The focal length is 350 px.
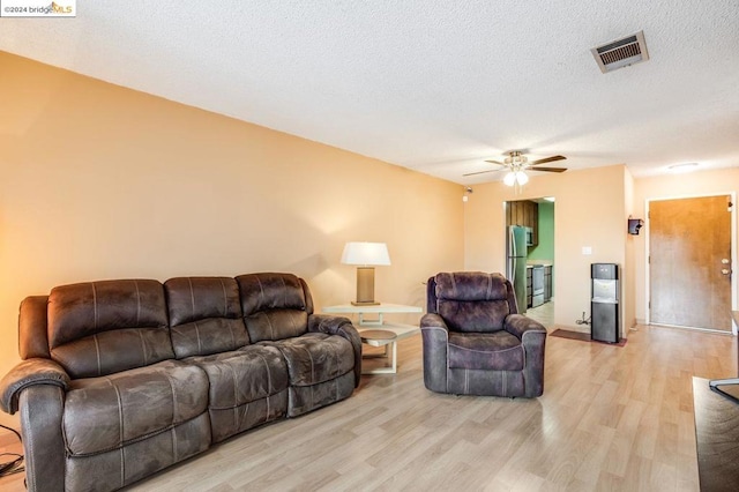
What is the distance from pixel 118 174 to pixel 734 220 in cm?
746

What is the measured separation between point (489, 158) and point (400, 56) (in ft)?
8.98

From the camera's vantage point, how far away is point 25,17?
1.92 meters

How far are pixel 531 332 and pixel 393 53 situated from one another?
237 cm

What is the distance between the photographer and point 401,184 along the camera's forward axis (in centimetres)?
514

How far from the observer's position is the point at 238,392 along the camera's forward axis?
7.34ft

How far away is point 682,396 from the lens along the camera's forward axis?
2.93 metres

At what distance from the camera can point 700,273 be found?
17.4ft

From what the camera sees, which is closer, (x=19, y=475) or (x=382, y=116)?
(x=19, y=475)

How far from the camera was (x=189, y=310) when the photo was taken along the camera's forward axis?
2629 mm

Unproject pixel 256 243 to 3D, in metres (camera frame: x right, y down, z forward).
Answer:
(-1.12, -0.03, 3.48)

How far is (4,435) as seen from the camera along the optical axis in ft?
7.30

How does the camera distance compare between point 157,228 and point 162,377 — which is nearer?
point 162,377

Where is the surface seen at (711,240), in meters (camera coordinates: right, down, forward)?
(5.09, -0.08, 5.20)

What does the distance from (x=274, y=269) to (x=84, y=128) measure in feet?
6.16

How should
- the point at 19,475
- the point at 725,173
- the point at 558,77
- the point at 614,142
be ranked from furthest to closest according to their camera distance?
the point at 725,173, the point at 614,142, the point at 558,77, the point at 19,475

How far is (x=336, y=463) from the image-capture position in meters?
2.03

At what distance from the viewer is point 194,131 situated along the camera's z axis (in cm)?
306

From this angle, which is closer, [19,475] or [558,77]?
[19,475]

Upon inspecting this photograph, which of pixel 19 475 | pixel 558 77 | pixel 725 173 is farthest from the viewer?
pixel 725 173

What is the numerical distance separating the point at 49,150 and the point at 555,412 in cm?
409

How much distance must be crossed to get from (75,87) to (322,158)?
7.28 feet

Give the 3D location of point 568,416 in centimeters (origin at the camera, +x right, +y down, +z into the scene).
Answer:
(148, 126, 260)
